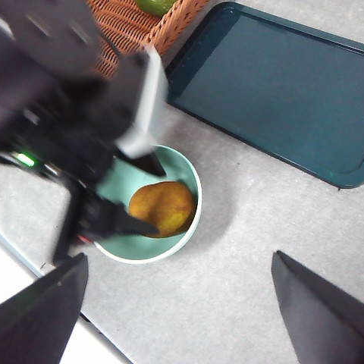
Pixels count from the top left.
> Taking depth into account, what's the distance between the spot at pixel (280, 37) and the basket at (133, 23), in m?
approx 0.206m
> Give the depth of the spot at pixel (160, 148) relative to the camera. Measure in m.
Around 0.338m.
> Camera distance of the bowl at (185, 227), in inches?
I'd estimate 13.4in.
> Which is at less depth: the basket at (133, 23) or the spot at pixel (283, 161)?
Pretty sure it's the spot at pixel (283, 161).
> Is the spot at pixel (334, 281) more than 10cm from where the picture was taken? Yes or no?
yes
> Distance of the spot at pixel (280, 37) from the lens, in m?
Roughly 0.419m from the viewpoint.
